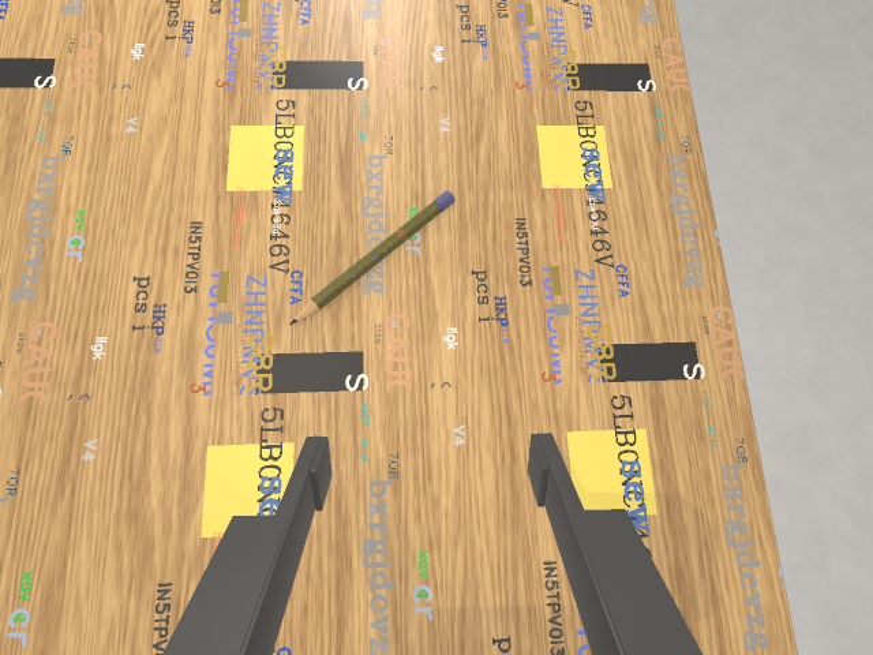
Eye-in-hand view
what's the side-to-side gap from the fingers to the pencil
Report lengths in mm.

28 to the left

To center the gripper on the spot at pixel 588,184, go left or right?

right

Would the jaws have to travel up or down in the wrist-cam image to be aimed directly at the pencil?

up

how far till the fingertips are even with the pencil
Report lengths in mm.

100

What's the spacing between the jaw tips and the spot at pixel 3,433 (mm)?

211

